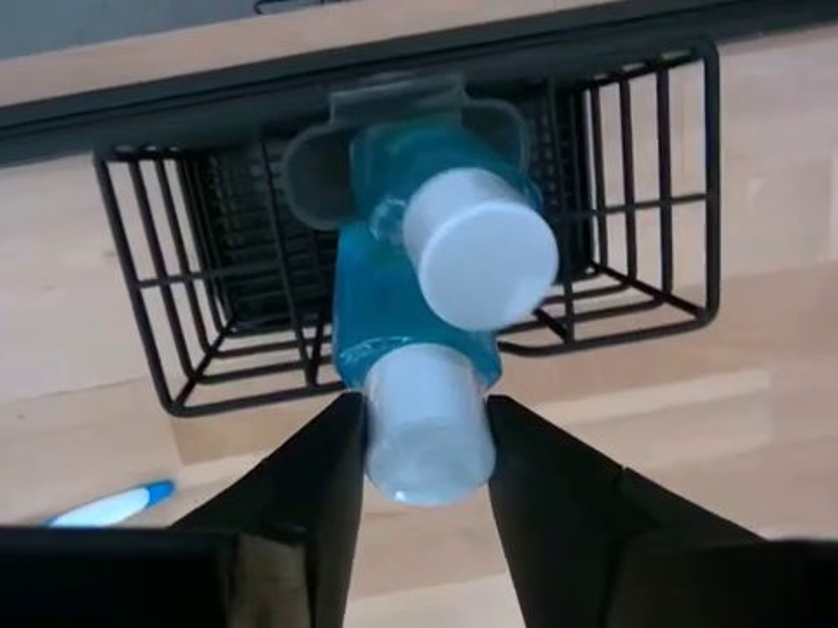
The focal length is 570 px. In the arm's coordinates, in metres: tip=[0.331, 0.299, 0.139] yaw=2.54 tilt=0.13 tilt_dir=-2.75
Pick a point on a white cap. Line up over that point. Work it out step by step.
White cap: at (479, 241)
Where the gripper would land: (422, 418)
Gap right in the picture ≈ 0.006 m
Gap up in the picture ≈ 0.036 m
Picture right, in the arm's axes = (cos(yaw), sin(yaw)) = (cos(2.54), sin(2.54)) = (-0.824, 0.566)
Picture up, in the arm's axes = (-sin(yaw), cos(yaw)) = (-0.566, -0.824)
Move = gap right × picture right + gap up × picture up = 0.006 × (-0.824, 0.566) + 0.036 × (-0.566, -0.824) = (-0.025, -0.026) m
Goal = tip + move = (0.331, 0.299) + (-0.025, -0.026) = (0.306, 0.273) m
Distance to move = √((-0.025)² + (-0.026)²) = 0.036 m
Lined up to begin with (within 0.02 m)? 0.036 ≥ 0.02, so no
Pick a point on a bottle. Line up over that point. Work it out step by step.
Bottle: at (421, 365)
Where the gripper would land: (422, 418)
Gap right in the picture ≈ 0.000 m
Gap up in the picture ≈ 0.012 m
Picture right, in the arm's axes = (cos(yaw), sin(yaw)) = (cos(2.54), sin(2.54)) = (-0.824, 0.566)
Picture up, in the arm's axes = (-sin(yaw), cos(yaw)) = (-0.566, -0.824)
Move = gap right × picture right + gap up × picture up = 0.000 × (-0.824, 0.566) + 0.012 × (-0.566, -0.824) = (-0.007, -0.010) m
Goal = tip + move = (0.331, 0.299) + (-0.007, -0.010) = (0.324, 0.289) m
Distance to move = √((-0.007)² + (-0.010)²) = 0.012 m
Lined up to begin with (within 0.02 m)? 0.012 < 0.02, so yes
